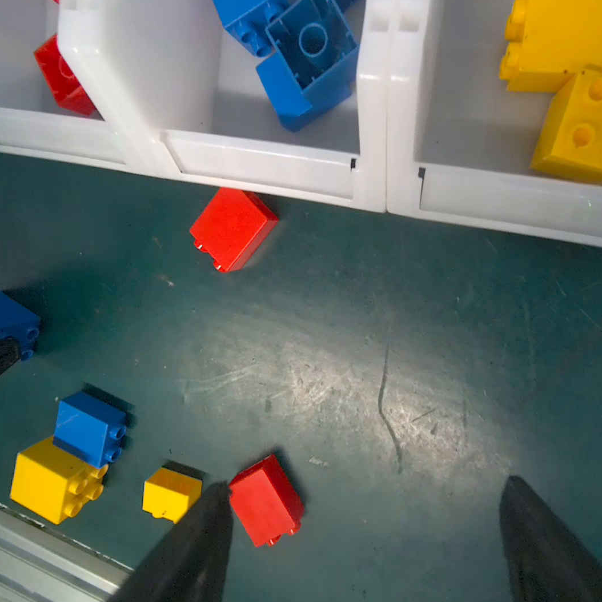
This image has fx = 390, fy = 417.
Q: If the camera panned left, would the yellow lego at column 566, row 33's distance from the centre of the view grow?
A: yes
Q: If the yellow lego at column 566, row 33 were spun around to face directly toward the yellow brick at column 173, row 490, which side of the picture would it be facing, right or left?
A: left
Q: When listing objects in order starting from the image's right edge, does the yellow brick at column 173, row 490 come after or before the gripper?
A: after
Q: If paint floods the photo upward from the bottom, does the yellow lego at column 566, row 33 stay clear of it longer than the yellow brick at column 173, row 490?
A: yes
Q: If the gripper always grabs whichever remaining object is closest to the camera, would it grab the yellow brick at column 173, row 490 later than the yellow lego at column 566, row 33?
A: yes
